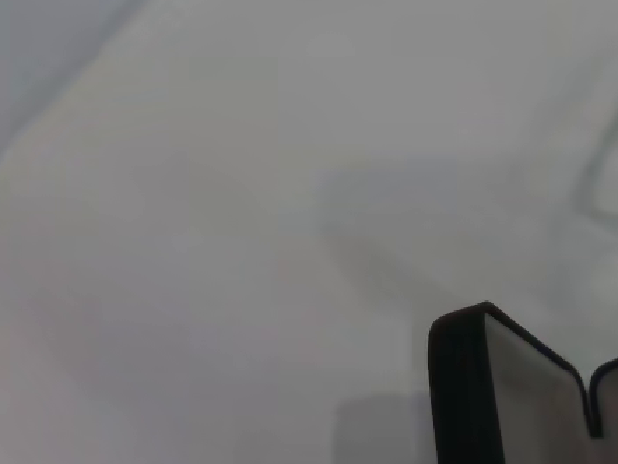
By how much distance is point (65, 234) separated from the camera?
0.305m

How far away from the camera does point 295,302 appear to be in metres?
0.284

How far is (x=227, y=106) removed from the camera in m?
0.328

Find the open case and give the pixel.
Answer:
(462,436)

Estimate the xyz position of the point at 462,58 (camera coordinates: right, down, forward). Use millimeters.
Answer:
(59, -67, 331)

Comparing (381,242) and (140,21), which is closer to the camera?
(381,242)

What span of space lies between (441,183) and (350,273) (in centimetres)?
4.8

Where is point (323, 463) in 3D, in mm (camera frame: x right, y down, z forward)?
(4, 69, 257)

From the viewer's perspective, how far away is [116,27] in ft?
1.161

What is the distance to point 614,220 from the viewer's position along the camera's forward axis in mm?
291

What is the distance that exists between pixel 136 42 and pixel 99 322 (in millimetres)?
125

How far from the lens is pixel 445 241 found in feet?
0.957

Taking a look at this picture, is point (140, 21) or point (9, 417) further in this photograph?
point (140, 21)

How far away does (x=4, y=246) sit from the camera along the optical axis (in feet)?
0.998

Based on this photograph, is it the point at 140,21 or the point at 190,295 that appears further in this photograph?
the point at 140,21

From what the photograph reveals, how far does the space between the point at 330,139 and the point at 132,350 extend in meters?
0.106

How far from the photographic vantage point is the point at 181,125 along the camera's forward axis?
1.068 ft
